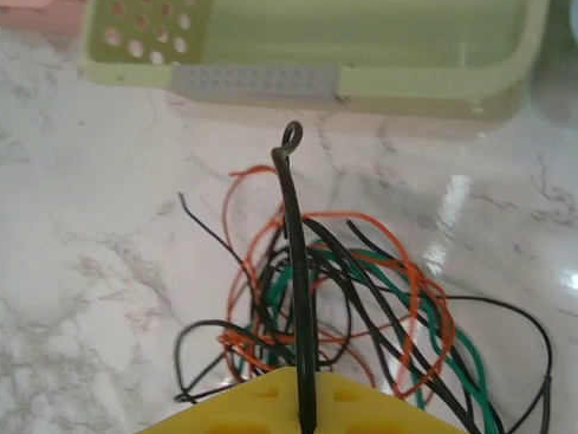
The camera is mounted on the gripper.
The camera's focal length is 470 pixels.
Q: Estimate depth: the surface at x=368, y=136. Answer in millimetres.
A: 249 mm
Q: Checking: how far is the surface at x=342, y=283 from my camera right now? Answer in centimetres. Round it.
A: 24 cm
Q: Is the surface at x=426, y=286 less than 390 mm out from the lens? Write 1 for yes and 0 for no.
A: 1
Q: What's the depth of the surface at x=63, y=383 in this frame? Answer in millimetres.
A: 342 mm
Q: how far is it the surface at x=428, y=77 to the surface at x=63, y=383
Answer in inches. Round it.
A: 13 in
